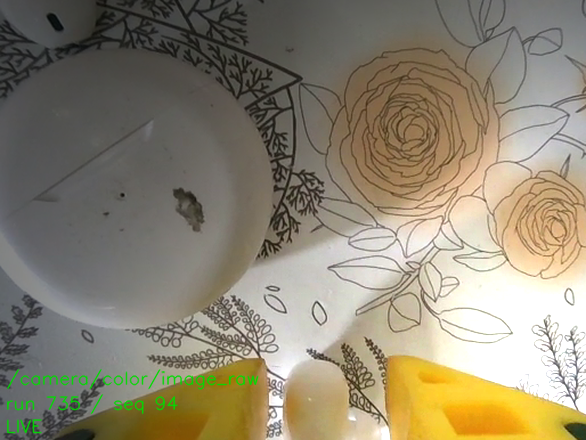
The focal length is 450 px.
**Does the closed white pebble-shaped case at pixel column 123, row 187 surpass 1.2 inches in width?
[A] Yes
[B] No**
[A] Yes

